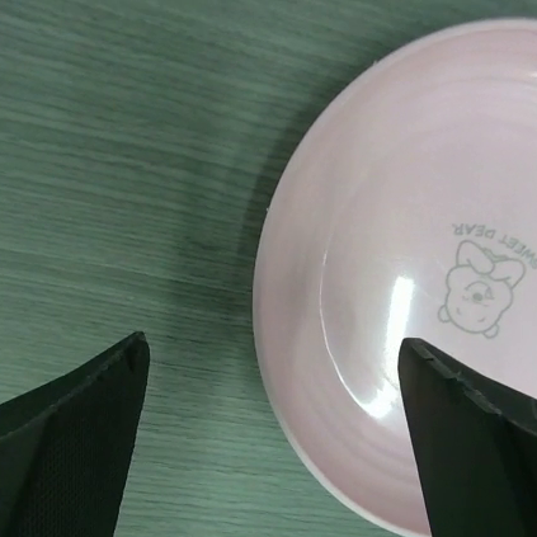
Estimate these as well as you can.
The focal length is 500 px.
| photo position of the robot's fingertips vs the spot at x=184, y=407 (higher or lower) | higher |
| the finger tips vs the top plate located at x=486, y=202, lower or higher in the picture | lower |
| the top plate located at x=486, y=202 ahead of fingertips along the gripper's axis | 2.9 in |
